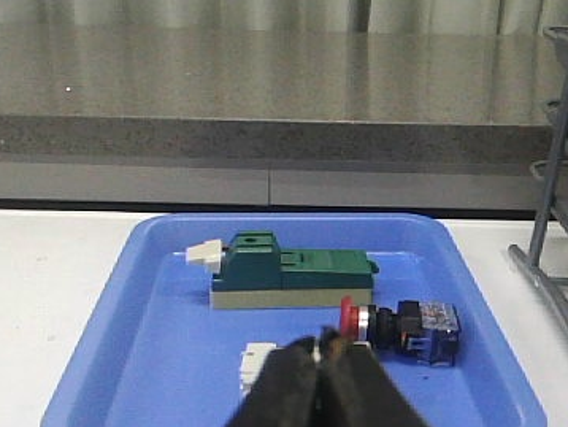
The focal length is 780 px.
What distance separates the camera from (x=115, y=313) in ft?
1.691

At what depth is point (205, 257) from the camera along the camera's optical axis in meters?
0.566

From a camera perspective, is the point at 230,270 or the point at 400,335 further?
the point at 230,270

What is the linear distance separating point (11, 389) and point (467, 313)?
0.293 meters

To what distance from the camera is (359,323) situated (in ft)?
1.664

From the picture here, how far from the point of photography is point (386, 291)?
23.65 inches

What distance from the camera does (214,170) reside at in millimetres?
751

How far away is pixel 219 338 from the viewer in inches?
21.07

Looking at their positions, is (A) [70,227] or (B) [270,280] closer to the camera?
(B) [270,280]

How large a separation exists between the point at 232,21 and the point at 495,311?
2.809 ft

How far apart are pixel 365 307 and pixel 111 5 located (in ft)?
3.106

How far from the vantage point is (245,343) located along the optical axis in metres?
0.529

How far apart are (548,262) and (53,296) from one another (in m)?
0.395

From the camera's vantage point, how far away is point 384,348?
1.679 feet

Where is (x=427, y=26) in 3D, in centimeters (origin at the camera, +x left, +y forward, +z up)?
(-23.5, 126.8, 30.6)

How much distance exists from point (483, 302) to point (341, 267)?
107 millimetres

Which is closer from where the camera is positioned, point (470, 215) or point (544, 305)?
point (544, 305)

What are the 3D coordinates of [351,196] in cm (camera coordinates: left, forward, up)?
(-6.6, 75.5, 1.7)

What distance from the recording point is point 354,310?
52.1 centimetres

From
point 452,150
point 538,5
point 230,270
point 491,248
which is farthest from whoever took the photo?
point 538,5

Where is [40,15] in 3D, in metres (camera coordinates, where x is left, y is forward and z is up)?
(0.405, 1.325, 0.330)

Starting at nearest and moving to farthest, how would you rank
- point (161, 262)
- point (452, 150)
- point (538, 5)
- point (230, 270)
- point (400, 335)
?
point (400, 335)
point (230, 270)
point (161, 262)
point (452, 150)
point (538, 5)

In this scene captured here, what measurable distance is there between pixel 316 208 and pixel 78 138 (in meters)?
0.235
